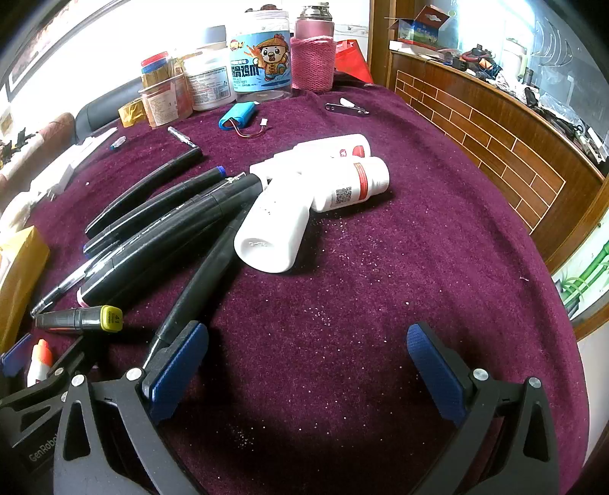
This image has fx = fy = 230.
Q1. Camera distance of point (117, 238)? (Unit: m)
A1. about 0.139 m

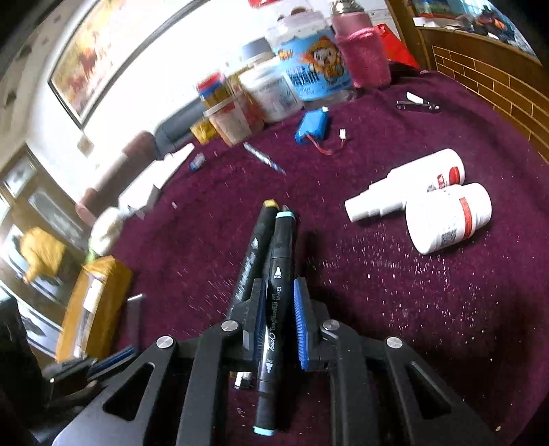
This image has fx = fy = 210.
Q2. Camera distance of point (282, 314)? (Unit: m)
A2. about 0.106 m

